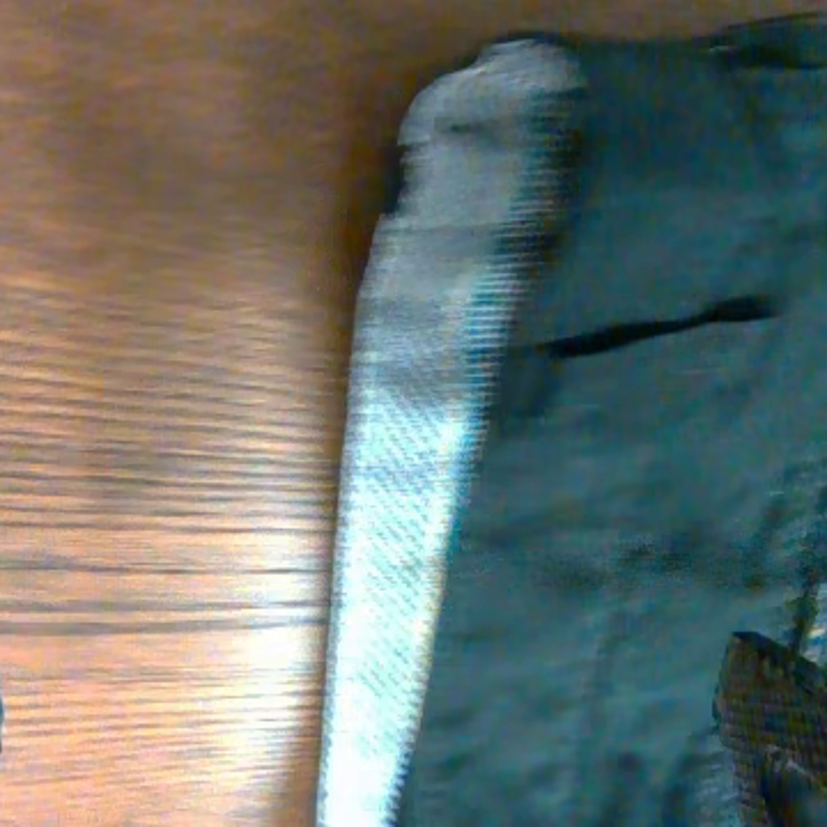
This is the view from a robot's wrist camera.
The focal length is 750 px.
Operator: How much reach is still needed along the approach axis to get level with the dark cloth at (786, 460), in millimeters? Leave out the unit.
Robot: 78
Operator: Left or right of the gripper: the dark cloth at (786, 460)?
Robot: right
